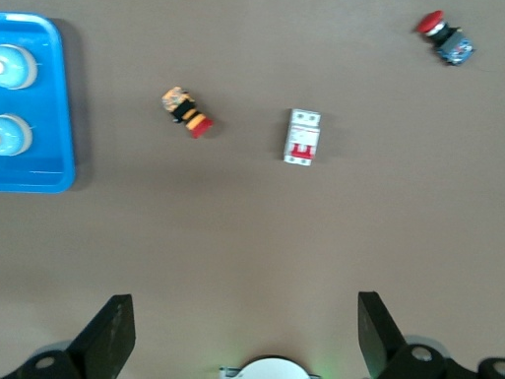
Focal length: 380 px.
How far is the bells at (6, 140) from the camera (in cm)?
56.1
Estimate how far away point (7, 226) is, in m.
0.64
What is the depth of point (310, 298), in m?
0.67
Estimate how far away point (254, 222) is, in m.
0.63
